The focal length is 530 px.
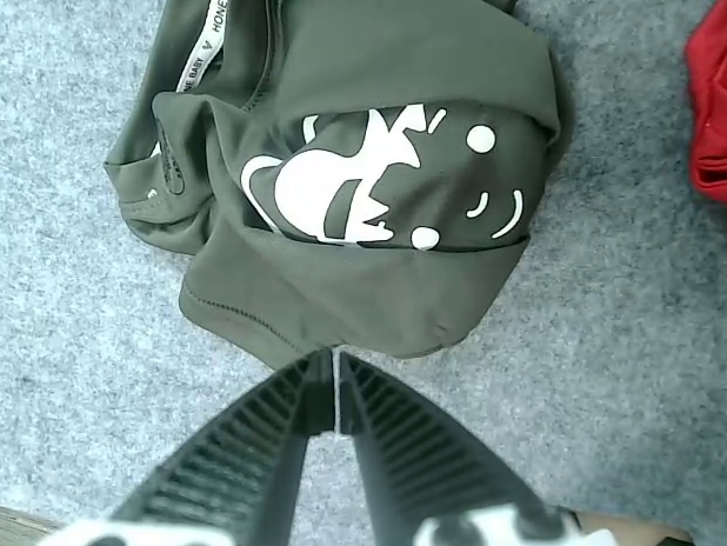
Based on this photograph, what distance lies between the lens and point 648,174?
22.4 cm

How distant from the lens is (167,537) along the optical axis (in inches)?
2.89

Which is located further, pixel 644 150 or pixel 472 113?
pixel 644 150

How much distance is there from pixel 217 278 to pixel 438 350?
0.103 m

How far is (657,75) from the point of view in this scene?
0.715 ft

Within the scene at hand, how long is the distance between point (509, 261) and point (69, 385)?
0.235 metres

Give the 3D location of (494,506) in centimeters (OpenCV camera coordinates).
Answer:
(2.0, 3.6, 8.1)

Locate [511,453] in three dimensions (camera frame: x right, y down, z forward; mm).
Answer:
(69, 84, 248)

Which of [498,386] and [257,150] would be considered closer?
[257,150]

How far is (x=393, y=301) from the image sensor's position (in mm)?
214

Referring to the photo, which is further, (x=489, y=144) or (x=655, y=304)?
(x=655, y=304)

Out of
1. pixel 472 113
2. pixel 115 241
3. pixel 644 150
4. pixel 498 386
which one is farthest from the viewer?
pixel 115 241

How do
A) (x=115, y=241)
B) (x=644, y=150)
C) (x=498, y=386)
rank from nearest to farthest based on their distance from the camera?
(x=644, y=150)
(x=498, y=386)
(x=115, y=241)

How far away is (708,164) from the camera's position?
0.207m

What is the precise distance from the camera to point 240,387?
0.269 metres

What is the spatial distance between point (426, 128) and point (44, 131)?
0.196 m

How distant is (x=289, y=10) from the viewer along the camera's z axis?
22.0 cm

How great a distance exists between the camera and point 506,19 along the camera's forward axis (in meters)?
0.194

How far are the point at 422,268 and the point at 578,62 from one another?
0.357ft

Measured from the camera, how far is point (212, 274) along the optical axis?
0.772 feet

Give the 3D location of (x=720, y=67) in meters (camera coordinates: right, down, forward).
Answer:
(0.133, -0.076, 0.197)

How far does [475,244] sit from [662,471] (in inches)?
5.46
